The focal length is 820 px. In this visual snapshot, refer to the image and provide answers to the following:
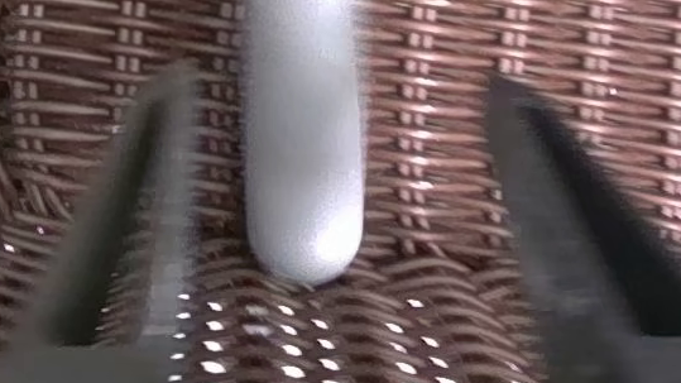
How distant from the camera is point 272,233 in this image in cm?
16.1

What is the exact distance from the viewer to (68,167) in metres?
0.170

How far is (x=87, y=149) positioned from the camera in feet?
0.561

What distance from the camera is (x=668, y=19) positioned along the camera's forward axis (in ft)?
0.634

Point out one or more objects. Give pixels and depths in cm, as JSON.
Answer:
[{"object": "peeler", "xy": [302, 42], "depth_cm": 14.3}]

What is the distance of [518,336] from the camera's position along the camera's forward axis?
171mm

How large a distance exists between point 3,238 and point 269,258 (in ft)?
0.175

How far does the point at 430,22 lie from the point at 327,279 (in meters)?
0.061

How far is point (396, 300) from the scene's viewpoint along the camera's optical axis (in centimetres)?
17.5

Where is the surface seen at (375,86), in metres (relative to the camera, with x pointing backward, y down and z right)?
(-0.182, -0.024, 0.007)

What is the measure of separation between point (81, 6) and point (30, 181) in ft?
0.126

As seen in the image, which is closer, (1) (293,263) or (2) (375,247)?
(1) (293,263)

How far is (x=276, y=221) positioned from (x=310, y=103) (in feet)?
0.084

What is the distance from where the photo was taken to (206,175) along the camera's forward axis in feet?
0.581

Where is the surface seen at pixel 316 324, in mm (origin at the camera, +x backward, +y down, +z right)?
(-162, 26, -5)

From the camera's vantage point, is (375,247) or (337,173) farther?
(375,247)

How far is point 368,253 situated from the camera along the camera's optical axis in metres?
0.186
